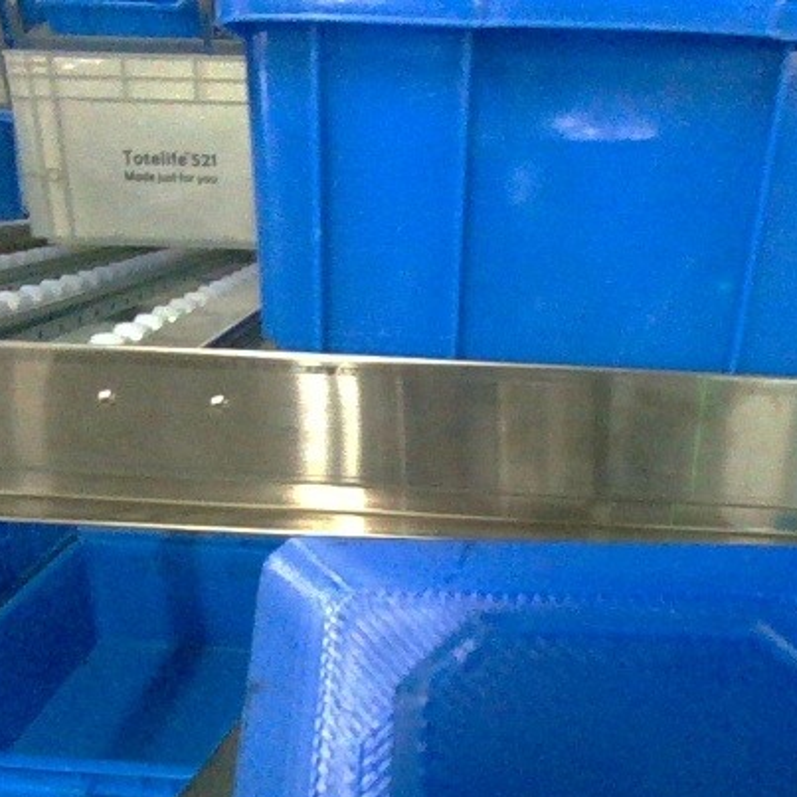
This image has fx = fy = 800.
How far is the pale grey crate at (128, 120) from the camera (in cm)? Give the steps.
Real span ≈ 21.8 cm
Edge pixels: (128, 52), (128, 242)
Span in the image = 242 − 52 = 190 px
Depth = focal length × real span / span in the image = 800 × 21.8 / 190 = 91.8 cm
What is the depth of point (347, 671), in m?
0.073
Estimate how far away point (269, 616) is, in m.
0.080
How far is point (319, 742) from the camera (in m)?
0.070
